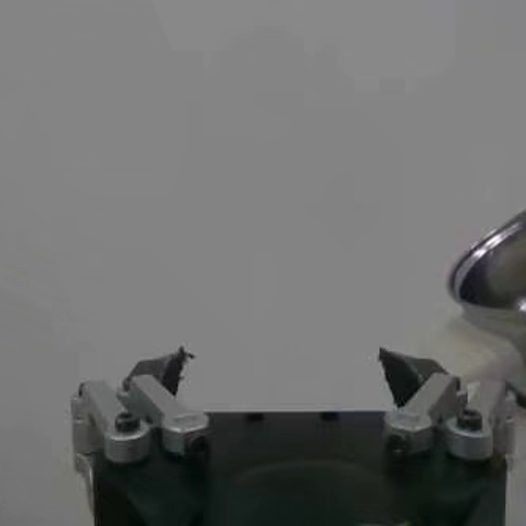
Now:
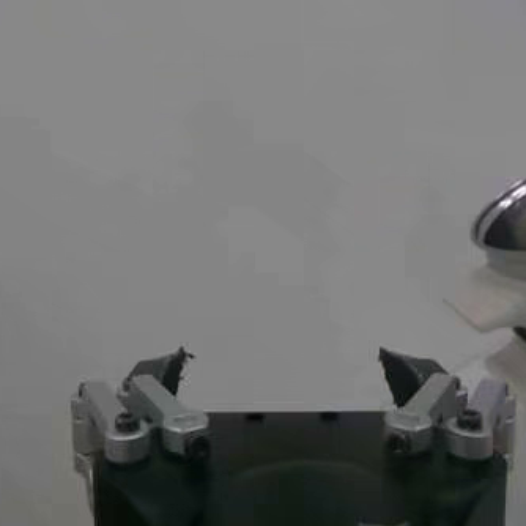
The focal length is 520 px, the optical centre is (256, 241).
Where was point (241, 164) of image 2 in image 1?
[227, 205]
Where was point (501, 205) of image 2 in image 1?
[476, 255]
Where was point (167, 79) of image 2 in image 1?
[155, 122]
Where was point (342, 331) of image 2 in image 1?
[326, 369]
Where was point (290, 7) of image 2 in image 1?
[275, 54]
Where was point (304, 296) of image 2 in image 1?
[288, 335]
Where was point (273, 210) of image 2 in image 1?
[257, 250]
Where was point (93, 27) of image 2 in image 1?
[83, 72]
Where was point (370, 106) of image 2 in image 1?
[353, 149]
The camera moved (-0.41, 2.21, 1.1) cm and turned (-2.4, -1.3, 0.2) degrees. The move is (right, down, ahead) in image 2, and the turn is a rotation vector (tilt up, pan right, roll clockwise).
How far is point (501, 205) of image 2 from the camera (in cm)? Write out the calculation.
Same point in image 1: (476, 255)
Lens distortion: small
Corrected for the turn = (476, 255) rotated by (2.4, 1.3, -0.2) degrees = (490, 232)
Parallax in y = 232 − 205 = 27 px
Pixels from centre = 232 − 241 = -9 px
Depth = (focal length × move down − pixels from centre × move ahead) / parallax = (520 × 2.21 − (-9) × 1.1) / 27 = (1149.2 − (-9.9)) / 27 = 1159.1 / 27 = 42.9 cm
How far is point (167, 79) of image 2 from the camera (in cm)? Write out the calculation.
Same point in image 1: (155, 122)
Lens distortion: small
Corrected for the turn = (155, 122) rotated by (2.4, 1.3, -0.2) degrees = (166, 100)
Parallax in y = 100 − 79 = 21 px
Pixels from centre = 100 − 241 = -141 px
Depth = (focal length × move down − pixels from centre × move ahead) / parallax = (520 × 2.21 − (-141) × 1.1) / 21 = (1149.2 − (-155.1)) / 21 = 1304.3 / 21 = 62.1 cm
